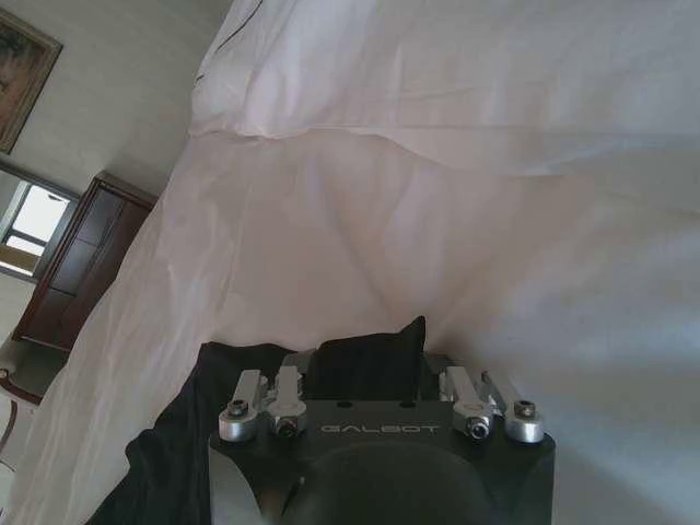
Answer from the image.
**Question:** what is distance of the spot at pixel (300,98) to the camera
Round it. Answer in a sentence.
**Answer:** The z-distance from the camera to the spot at pixel (300,98) is 37 cm.

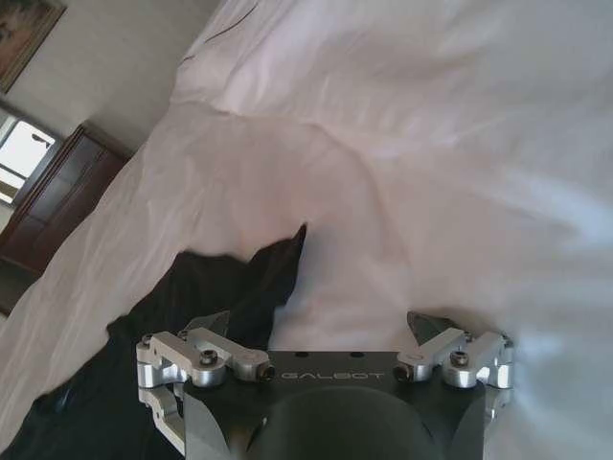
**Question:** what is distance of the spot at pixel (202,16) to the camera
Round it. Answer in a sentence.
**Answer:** The z-distance from the camera to the spot at pixel (202,16) is 308 cm.

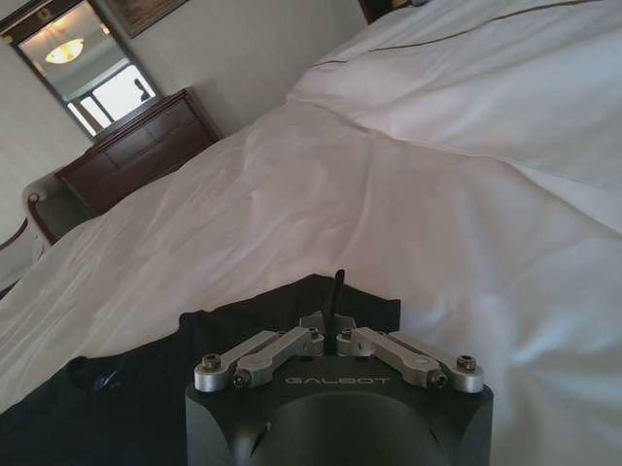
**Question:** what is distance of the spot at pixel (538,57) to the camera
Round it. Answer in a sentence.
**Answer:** The z-distance from the camera to the spot at pixel (538,57) is 31 cm.

